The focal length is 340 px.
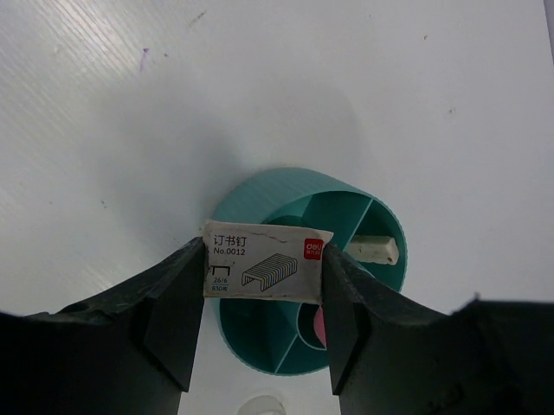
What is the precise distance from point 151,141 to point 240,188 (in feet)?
0.248

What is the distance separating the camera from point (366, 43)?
0.954 feet

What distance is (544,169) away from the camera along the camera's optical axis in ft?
1.427

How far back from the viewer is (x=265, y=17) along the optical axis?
10.03 inches

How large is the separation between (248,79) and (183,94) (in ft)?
0.171

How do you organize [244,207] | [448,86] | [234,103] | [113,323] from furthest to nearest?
[448,86], [234,103], [244,207], [113,323]

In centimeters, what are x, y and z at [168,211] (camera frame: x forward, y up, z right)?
(27.5, -0.1, -8.8)

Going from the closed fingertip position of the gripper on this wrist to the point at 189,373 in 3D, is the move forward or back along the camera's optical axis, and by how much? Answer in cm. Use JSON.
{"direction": "back", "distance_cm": 2.9}

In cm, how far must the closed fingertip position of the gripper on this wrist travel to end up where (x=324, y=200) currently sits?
12.7

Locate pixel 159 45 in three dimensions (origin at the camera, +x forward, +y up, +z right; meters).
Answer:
(0.235, 0.116, -0.082)

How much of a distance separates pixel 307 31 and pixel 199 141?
123 mm

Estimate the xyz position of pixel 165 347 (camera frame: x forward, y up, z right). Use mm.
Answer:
(95, -39, -31)

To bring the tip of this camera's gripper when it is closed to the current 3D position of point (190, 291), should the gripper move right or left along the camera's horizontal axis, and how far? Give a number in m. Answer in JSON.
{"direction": "left", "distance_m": 0.024}

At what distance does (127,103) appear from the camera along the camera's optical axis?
24.0 centimetres

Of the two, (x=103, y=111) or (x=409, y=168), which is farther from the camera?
(x=409, y=168)

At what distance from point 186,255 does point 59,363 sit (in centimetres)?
6.9

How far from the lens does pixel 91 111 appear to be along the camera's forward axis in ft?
0.765

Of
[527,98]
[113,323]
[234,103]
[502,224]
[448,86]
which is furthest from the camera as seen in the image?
[502,224]

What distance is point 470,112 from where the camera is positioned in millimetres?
358

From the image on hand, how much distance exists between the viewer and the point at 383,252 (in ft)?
0.834

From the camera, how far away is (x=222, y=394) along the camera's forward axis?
35.8cm

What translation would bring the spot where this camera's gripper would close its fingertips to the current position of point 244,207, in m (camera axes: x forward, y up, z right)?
(0.084, 0.019, -0.016)

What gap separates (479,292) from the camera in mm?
468

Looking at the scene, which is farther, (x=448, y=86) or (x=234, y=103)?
(x=448, y=86)

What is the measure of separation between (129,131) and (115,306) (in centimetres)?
20.1

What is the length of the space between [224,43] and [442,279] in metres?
0.373
